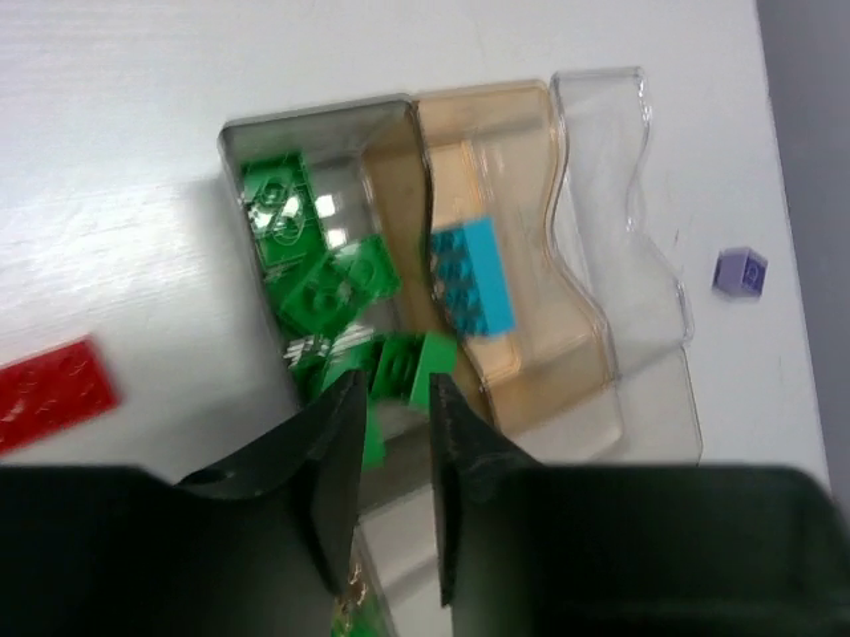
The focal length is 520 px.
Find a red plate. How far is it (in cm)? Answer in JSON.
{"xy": [55, 390], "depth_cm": 19.3}
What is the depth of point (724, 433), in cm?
42.6
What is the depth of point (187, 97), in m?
0.228
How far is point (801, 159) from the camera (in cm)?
51.0
